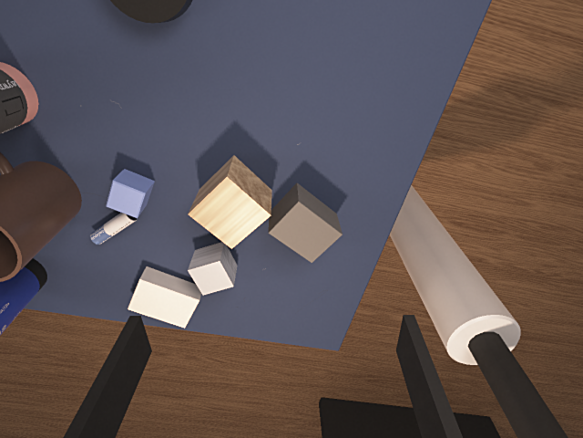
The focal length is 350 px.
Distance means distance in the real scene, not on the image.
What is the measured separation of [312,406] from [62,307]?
143.2cm

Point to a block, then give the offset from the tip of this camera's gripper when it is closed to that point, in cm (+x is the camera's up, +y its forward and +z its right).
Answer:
[232, 203], offset (5.8, 15.4, -4.2)

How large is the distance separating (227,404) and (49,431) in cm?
85.2

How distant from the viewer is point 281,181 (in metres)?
0.338

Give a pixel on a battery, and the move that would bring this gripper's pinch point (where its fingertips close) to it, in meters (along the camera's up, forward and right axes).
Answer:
(111, 228), offset (0.035, 0.204, -0.169)

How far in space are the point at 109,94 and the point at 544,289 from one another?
1.482 m

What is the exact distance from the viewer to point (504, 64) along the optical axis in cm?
87.4

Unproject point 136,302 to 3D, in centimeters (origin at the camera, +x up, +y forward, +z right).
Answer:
(-9.1, 38.0, -16.9)

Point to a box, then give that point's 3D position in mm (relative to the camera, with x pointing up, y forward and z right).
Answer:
[165,297], at (-85, 378, -136)

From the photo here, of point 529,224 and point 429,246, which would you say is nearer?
point 429,246

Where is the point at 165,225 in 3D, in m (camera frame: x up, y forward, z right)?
(-0.007, 0.360, -0.130)

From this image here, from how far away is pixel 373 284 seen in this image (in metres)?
1.225

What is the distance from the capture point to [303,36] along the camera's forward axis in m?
0.276

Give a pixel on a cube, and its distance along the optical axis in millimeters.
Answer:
(213,268), 346 millimeters

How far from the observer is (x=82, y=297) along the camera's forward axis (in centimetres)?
40.5

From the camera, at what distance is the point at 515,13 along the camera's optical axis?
819mm

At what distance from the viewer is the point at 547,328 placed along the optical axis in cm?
136.2

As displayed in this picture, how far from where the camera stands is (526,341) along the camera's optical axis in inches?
55.09

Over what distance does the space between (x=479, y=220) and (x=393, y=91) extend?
37.72 inches

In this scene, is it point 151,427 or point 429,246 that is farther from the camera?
point 151,427

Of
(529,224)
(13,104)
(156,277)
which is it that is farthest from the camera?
(529,224)
